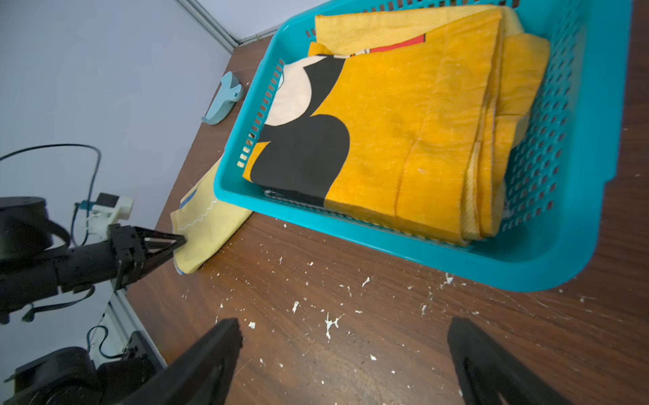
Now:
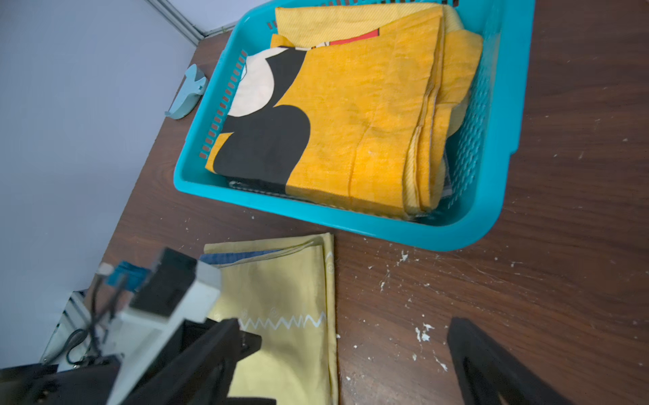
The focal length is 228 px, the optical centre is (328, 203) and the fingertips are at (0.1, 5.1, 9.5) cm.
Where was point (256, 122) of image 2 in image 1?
[292, 132]
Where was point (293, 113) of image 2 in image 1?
[331, 123]
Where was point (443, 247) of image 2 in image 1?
[517, 287]
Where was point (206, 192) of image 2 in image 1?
[243, 201]
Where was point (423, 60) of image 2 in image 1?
[478, 67]
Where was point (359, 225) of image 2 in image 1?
[407, 250]
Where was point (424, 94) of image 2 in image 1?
[481, 105]
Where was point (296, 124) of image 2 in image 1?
[334, 135]
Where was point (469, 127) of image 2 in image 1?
[532, 142]
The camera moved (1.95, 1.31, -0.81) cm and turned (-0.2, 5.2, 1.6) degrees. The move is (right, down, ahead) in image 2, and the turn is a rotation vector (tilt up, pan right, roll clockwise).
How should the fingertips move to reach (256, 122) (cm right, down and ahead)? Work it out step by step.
In image 1: (292, 132)
Lens distortion: small, but non-square pixels can throw off triangulation
Estimated depth ≈ 29.8 cm
Right of the camera ≈ -9.5 cm
Down from the camera ≈ -9.9 cm
Offset = (right, down, depth) − fingertips = (-9.5, -9.9, 29.8) − (0.1, 5.1, 9.5) = (-9.6, -15.0, 20.3) cm
Would the fingertips close on that exact spot? no
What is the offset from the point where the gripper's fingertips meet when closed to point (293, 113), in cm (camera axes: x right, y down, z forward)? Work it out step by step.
In image 1: (331, 123)
Lens distortion: small
With the camera's turn undone = (331, 123) rotated by (0.2, -5.2, -1.6) degrees = (308, 122)
Parallax in x = 308 − 293 = 15 px
Pixels from centre = 308 − 328 = -20 px
Depth = (focal length × move right − pixels from centre × move ahead) / parallax = (228 × 1.95 − (-20) × (-0.81)) / 15 = (444.6 − 16.2) / 15 = 428.4 / 15 = 28.6 cm
Right of the camera ≈ -4.4 cm
Down from the camera ≈ -10.6 cm
Offset = (right, down, depth) − fingertips = (-4.4, -10.6, 28.6) − (0.1, 5.1, 9.5) = (-4.5, -15.7, 19.1) cm
Would the fingertips close on that exact spot? no
